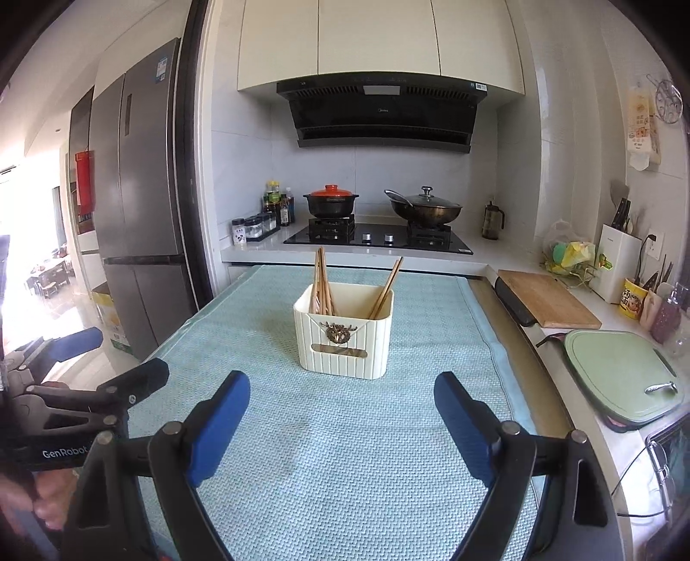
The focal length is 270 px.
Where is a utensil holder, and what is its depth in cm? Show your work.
Pixel: (348, 343)
Endpoints: (295, 324), (389, 334)
Size in pixels = √((389 − 295)² + (334 − 324)²) = 95 px
Physical size ≈ 15.6 cm
Depth = focal length × physical size ÷ size in pixels = 270 × 15.6 ÷ 95 = 44.3 cm
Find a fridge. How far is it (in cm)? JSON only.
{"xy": [142, 250], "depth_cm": 103.0}
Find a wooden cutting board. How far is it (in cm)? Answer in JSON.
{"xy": [542, 294], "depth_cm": 56.6}
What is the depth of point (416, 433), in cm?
34.8
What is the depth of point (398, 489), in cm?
26.8
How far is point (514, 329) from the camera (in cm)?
58.1
